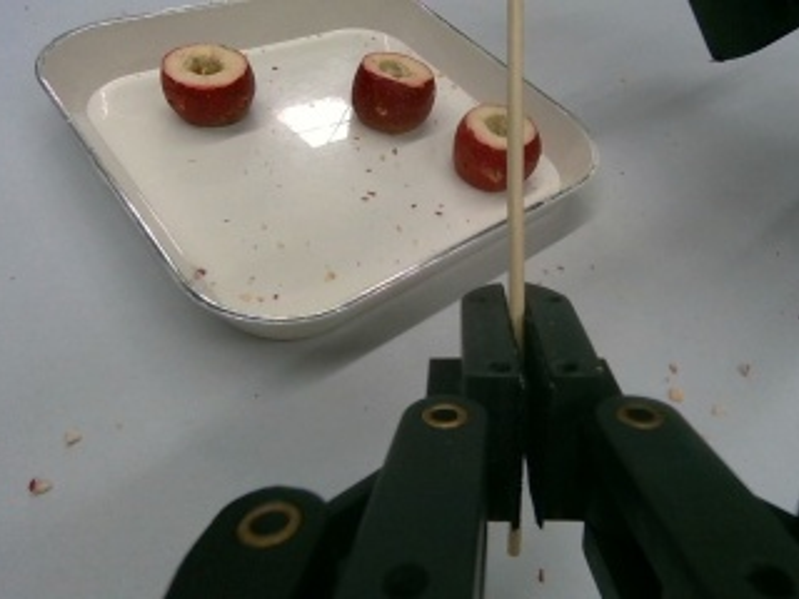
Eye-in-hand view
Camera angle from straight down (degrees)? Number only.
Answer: 38
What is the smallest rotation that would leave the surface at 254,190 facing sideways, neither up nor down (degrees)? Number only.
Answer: 89
